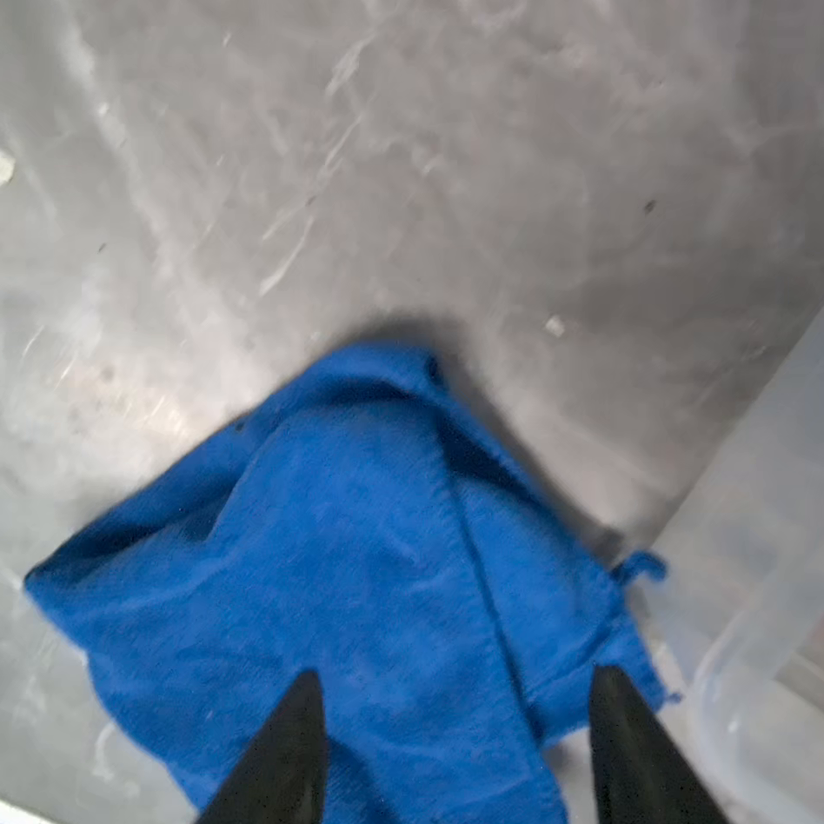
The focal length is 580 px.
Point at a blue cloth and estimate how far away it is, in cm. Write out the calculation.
Position in the image: (348, 581)
Edge pixels: (184, 457), (566, 817)
Span in the image = sqrt((566 - 184)**2 + (817 - 457)**2) = 525 px
Real span ~ 17.5 cm
Depth = focal length * real span / span in the image = 580 * 17.5 / 525 = 19.3 cm
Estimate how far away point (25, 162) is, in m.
0.18
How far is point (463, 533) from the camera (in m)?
0.18
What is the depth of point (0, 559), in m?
0.20
